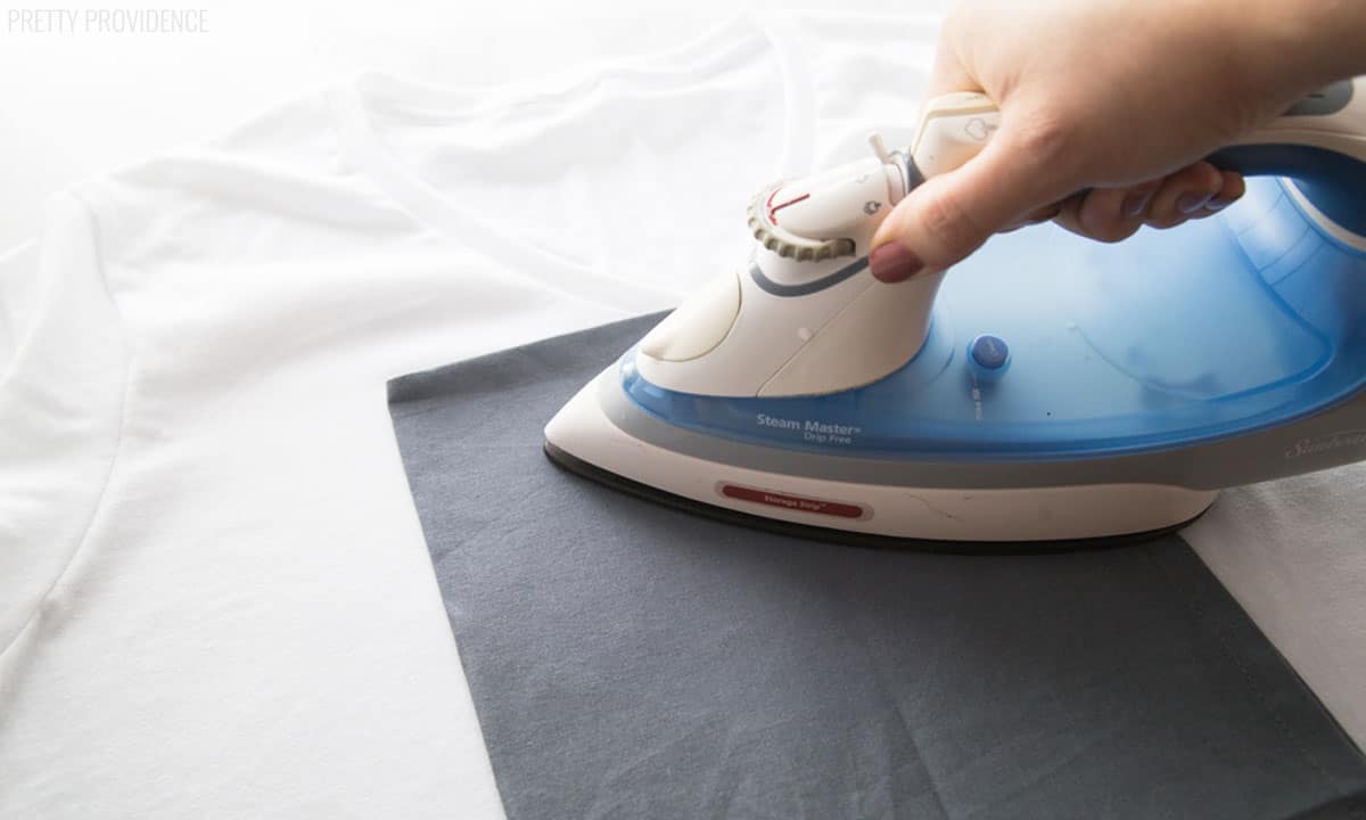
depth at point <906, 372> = 0.51 metres.
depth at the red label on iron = 0.53 metres.
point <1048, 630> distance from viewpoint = 0.51 metres.
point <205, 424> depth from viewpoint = 0.55 metres.
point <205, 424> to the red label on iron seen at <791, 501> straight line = 0.20 metres.
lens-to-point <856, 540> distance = 0.53 metres.
